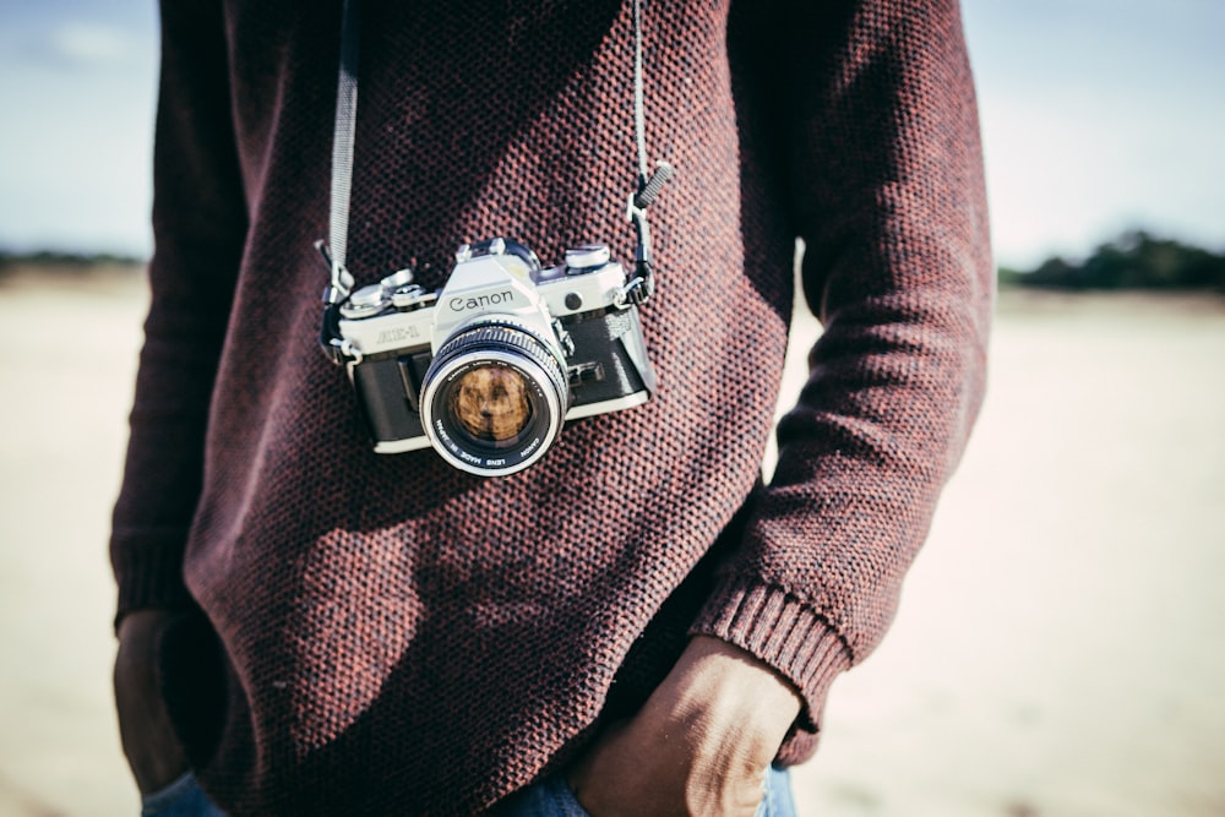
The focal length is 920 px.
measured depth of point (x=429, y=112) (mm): 451
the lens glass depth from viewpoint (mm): 420
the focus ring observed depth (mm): 407
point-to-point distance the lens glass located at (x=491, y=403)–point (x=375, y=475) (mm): 76
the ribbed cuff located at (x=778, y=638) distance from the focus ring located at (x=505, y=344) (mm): 175
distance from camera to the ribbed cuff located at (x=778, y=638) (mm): 400
